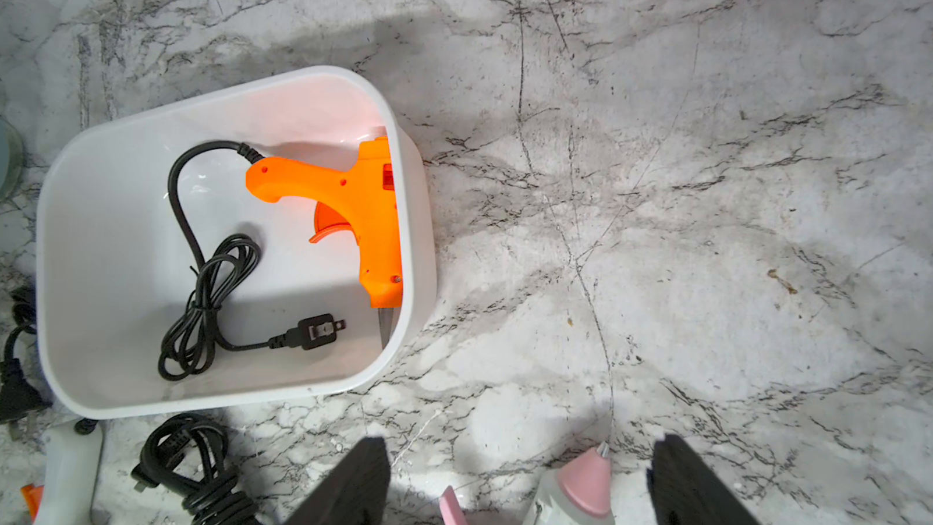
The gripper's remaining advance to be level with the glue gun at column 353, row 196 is 16 centimetres.
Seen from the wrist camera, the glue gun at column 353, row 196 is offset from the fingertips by 10 centimetres to the left.
